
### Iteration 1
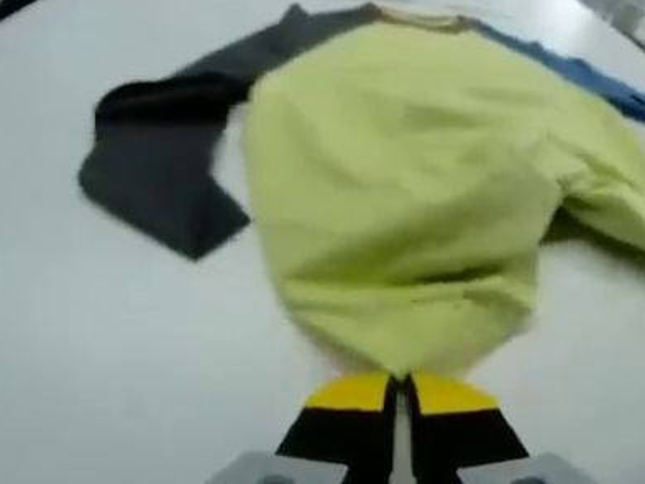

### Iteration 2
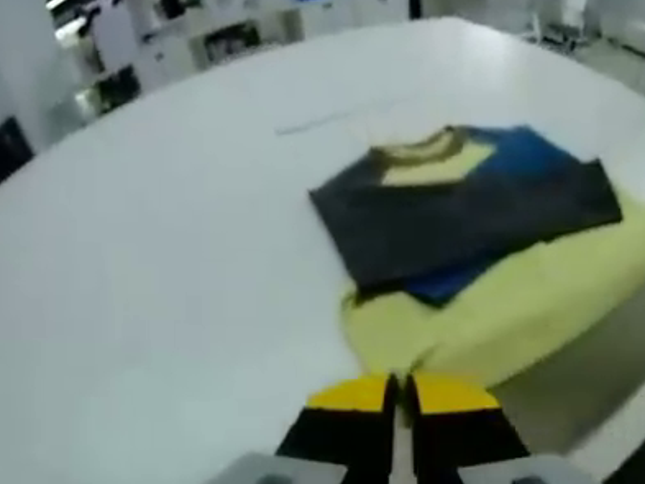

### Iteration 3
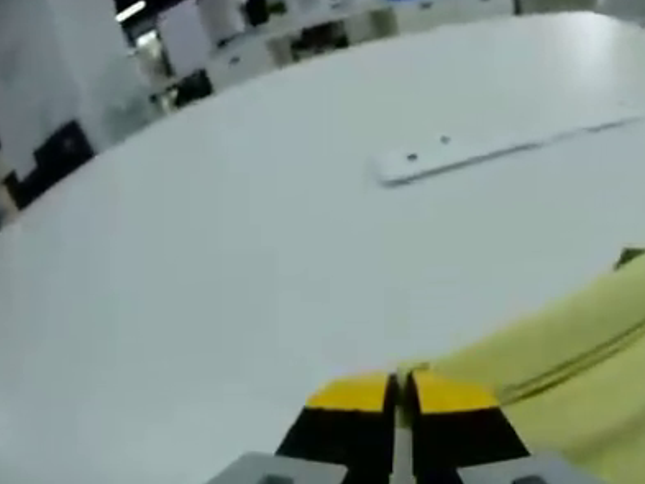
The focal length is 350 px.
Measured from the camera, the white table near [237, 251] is 26 cm away.
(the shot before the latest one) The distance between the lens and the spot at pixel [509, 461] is 6 cm.
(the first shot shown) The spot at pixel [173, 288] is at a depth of 16 cm.
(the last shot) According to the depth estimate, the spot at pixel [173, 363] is 20 cm from the camera.
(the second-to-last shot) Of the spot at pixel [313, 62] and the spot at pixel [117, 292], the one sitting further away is the spot at pixel [313, 62].
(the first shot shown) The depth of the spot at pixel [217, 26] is 32 cm.
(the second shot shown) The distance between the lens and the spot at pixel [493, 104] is 50 cm.
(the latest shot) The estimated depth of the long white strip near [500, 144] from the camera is 25 cm.
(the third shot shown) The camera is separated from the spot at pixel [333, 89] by 49 cm.
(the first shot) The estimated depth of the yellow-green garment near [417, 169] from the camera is 18 cm.
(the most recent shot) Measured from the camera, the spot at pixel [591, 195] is 17 cm away.
